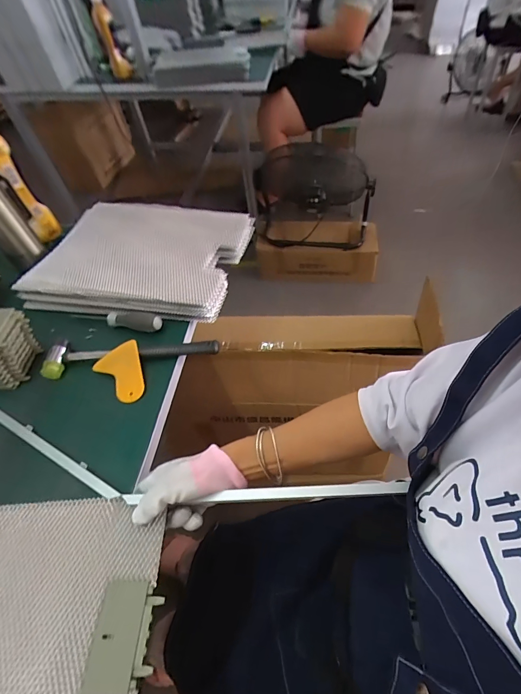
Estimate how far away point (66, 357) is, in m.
0.494
